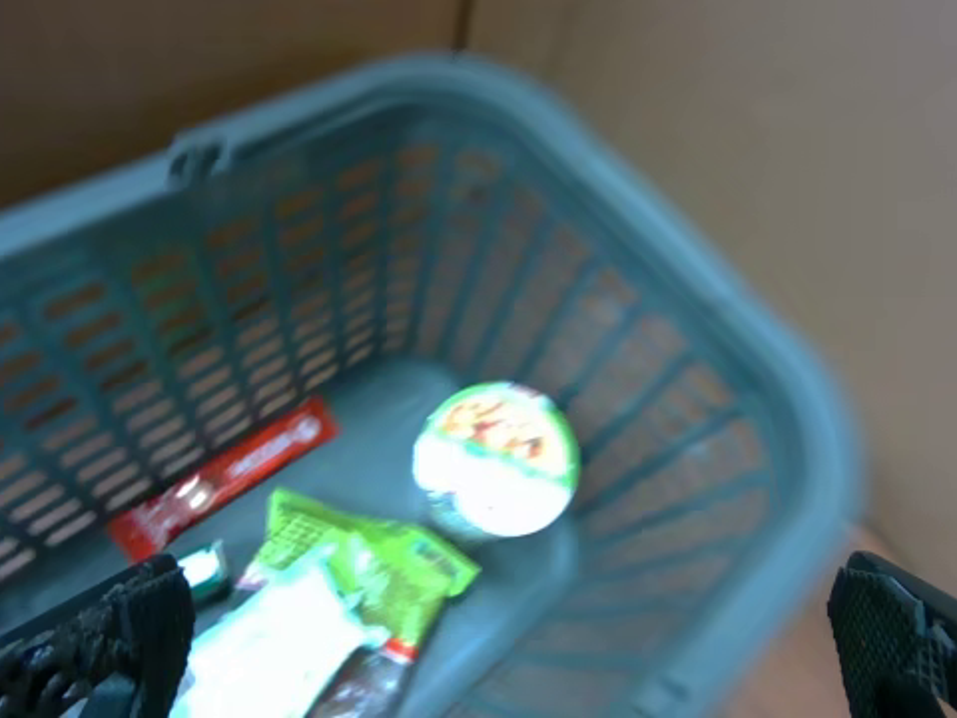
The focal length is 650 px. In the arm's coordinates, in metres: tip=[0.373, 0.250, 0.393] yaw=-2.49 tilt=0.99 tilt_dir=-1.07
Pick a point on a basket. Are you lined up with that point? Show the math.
Basket: at (383, 242)
Where the gripper would land, going straight down: (384, 688)
Error right in the image ≈ -0.031 m
Error up in the image ≈ 0.244 m
Image right, in the arm's axes = (cos(yaw), sin(yaw)) = (cos(-2.49), sin(-2.49)) = (-0.795, -0.606)
Image up, in the arm's axes = (-sin(yaw), cos(yaw)) = (0.606, -0.795)
Move = error right * image right + error up * image up = -0.031 * (-0.795, -0.606) + 0.244 * (0.606, -0.795) = (0.173, -0.175) m
Goal = tip + move = (0.373, 0.250) + (0.173, -0.175) = (0.546, 0.075) m
Distance to move = sqrt(0.173^2 + (-0.175)^2) = 0.246 m
Lined up (within 0.02 m)? 0.246 >= 0.02, so no
